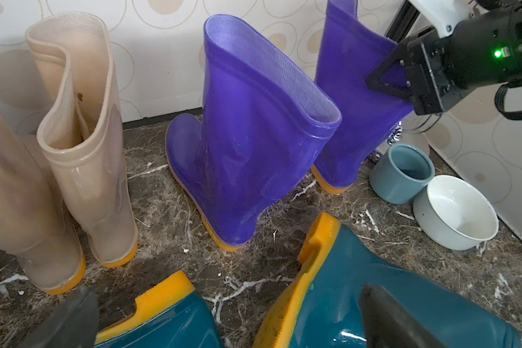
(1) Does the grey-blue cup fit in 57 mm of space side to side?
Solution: No
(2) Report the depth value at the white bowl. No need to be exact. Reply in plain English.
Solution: Looking through the camera, the white bowl is about 519 mm away.
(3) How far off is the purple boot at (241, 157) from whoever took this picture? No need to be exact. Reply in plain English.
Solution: Along the camera's viewing axis, the purple boot at (241, 157) is 308 mm out.
